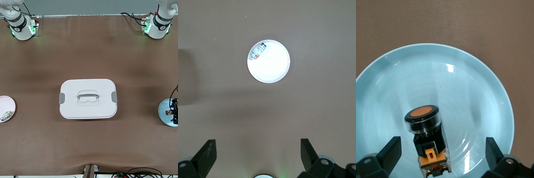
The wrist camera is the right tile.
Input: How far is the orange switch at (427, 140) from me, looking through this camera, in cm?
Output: Roughly 14 cm
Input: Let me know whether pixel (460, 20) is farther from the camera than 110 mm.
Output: Yes
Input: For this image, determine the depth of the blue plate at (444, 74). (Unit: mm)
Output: Roughly 163 mm
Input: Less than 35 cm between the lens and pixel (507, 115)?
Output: Yes
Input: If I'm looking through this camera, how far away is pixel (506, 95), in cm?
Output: Roughly 15 cm
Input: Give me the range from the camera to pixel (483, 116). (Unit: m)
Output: Roughly 0.17 m
